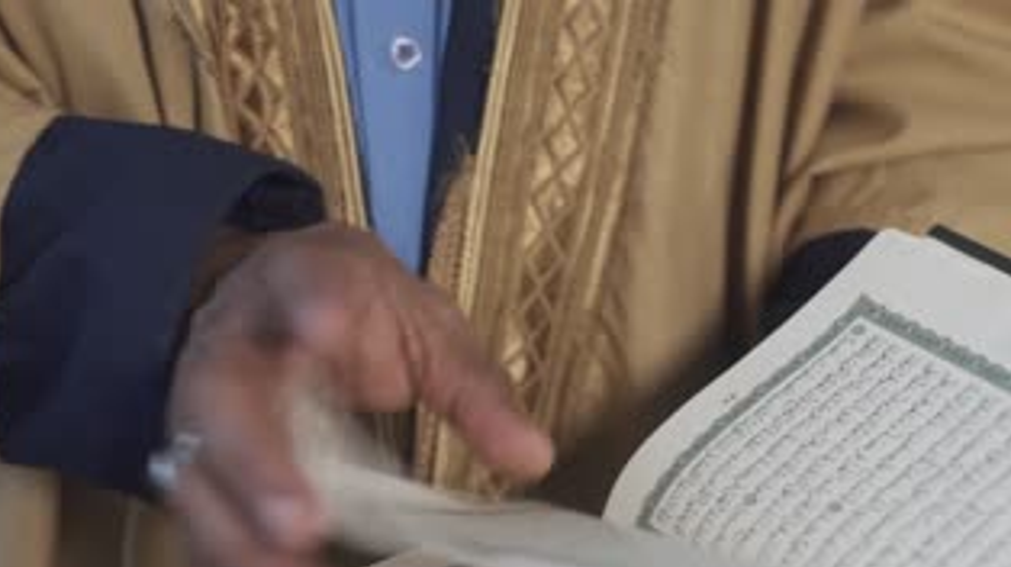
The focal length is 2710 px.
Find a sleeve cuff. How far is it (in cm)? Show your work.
Position in the image: (111, 285)
Edges: (27, 465), (185, 133)
Apparent size = √((185 − 27)² + (465 − 133)²) = 368 px
Physical size ≈ 10.5 cm
Distance = focal length × physical size / apparent size = 2710 × 10.5 / 368 = 77.3 cm
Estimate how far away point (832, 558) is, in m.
0.73
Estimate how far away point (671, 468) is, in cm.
77.8
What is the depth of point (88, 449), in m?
0.79
